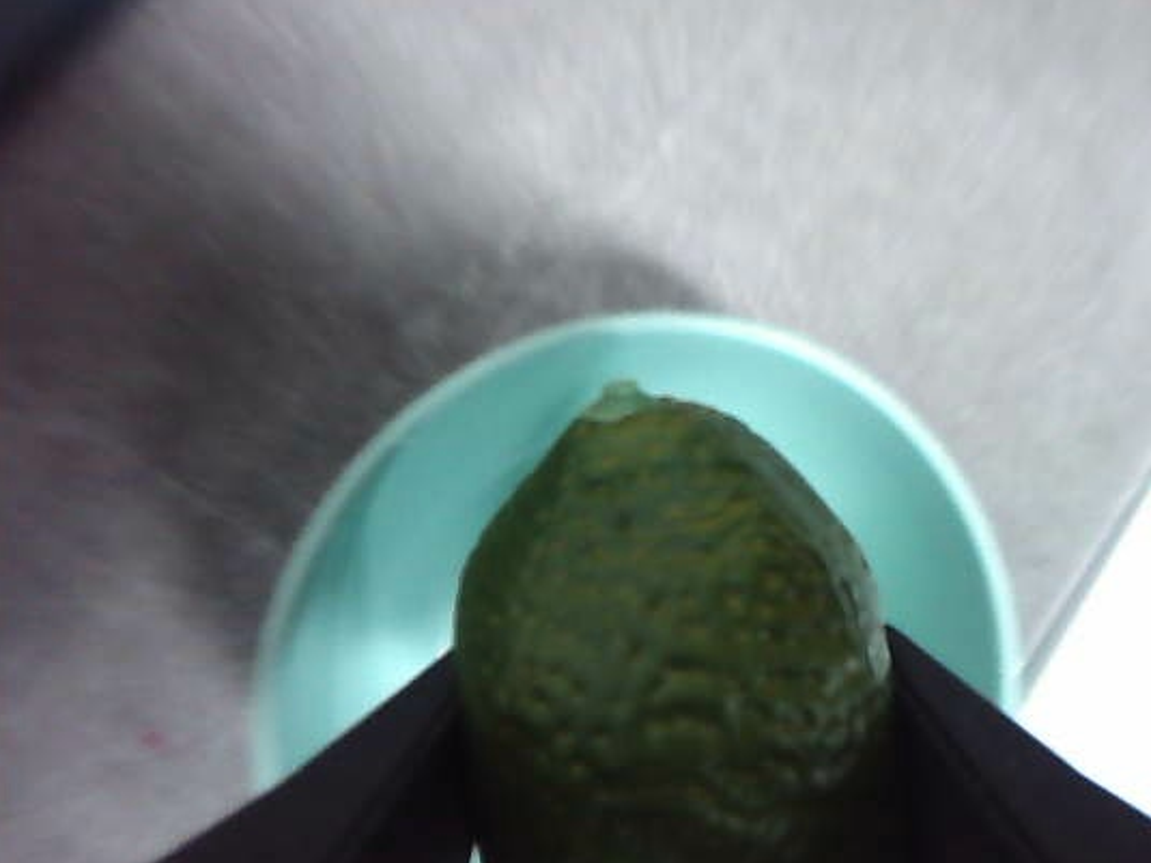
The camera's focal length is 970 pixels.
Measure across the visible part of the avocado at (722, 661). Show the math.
Real size ≈ 4.3 cm
Edge pixels: (460, 676), (887, 652)
Apparent size = √((887 − 460)² + (676 − 652)²) = 428 px
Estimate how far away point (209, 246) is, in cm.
18.9
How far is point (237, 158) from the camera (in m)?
0.191
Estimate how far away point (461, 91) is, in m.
0.204
